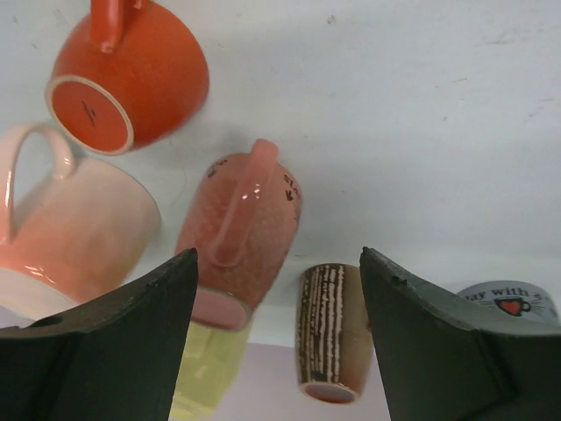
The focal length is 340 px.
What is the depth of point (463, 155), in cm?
18.1
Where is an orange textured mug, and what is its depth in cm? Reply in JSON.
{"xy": [129, 81], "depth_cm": 13.5}
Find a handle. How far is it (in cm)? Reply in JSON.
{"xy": [226, 247], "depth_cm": 16.2}
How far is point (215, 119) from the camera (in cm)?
19.5
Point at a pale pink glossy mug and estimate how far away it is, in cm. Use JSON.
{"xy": [240, 225], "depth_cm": 16.4}
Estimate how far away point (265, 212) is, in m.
0.18
